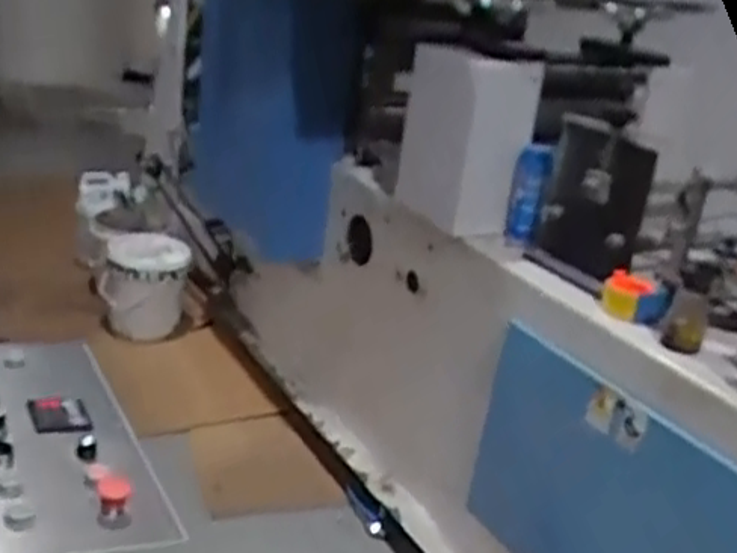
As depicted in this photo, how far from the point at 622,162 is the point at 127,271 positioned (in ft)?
4.886

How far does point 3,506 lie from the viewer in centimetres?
96.1

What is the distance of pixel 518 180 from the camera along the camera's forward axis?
5.942ft

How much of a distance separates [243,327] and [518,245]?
3.512 feet

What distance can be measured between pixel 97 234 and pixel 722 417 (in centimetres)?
199.9

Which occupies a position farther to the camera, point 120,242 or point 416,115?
point 120,242

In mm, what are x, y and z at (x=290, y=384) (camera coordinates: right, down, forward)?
(-204, 283, 2386)

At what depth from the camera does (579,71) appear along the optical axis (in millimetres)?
1915

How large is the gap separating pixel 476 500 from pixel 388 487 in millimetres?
416

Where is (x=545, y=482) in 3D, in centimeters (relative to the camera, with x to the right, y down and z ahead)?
(32.0, 37.2, 166.3)

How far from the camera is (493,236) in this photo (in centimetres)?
183.3

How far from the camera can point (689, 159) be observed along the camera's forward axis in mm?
1641

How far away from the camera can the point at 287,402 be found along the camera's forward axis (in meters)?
2.365

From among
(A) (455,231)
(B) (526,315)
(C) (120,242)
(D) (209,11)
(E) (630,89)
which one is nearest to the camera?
(B) (526,315)

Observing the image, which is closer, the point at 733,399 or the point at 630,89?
the point at 733,399

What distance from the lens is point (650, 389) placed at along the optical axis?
4.661 ft

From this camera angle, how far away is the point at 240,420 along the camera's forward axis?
8.005 feet

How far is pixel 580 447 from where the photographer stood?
167.1 centimetres

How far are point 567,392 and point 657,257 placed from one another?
0.293 meters

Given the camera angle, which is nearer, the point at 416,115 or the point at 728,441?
the point at 728,441

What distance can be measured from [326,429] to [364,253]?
455mm

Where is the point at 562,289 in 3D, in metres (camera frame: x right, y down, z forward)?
(0.342, 0.023, 1.630)

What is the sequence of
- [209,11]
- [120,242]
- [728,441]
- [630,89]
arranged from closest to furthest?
[728,441] → [630,89] → [209,11] → [120,242]
